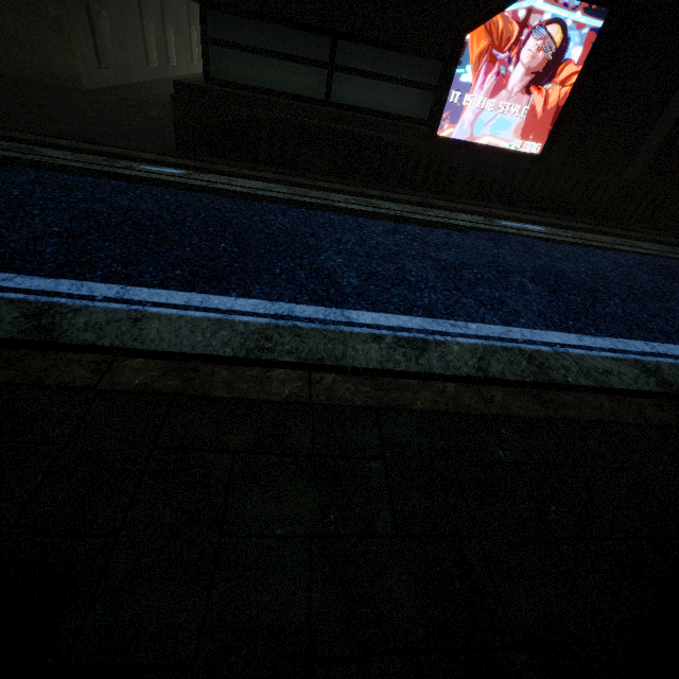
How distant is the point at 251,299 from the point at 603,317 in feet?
12.4

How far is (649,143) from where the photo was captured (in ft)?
20.1

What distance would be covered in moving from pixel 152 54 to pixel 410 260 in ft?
46.6

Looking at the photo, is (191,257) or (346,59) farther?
(346,59)

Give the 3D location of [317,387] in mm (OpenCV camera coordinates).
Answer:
(-145, 321, 2258)

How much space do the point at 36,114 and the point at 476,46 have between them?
7.68m

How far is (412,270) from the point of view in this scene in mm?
3912

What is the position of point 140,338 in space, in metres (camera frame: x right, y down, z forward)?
(-1.40, 0.00, 2.39)

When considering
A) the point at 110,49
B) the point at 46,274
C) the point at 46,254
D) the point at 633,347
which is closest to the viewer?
the point at 46,274

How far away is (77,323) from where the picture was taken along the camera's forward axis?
2.38m

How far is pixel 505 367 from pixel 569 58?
5.72 m

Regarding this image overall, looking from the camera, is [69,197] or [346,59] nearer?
[69,197]

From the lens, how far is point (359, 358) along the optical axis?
2.62 meters

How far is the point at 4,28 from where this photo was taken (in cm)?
789

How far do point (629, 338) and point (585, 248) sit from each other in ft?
9.09

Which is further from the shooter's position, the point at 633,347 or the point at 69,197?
the point at 69,197

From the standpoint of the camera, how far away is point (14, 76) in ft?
27.7

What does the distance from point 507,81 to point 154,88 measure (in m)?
10.8

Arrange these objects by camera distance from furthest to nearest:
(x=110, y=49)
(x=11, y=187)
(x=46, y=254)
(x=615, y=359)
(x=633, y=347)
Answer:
1. (x=110, y=49)
2. (x=11, y=187)
3. (x=633, y=347)
4. (x=615, y=359)
5. (x=46, y=254)

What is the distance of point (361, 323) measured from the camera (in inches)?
116

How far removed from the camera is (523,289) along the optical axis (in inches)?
158

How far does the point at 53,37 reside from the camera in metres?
8.04

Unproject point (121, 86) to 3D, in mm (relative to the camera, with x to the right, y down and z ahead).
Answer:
(-6447, -7482, 10039)
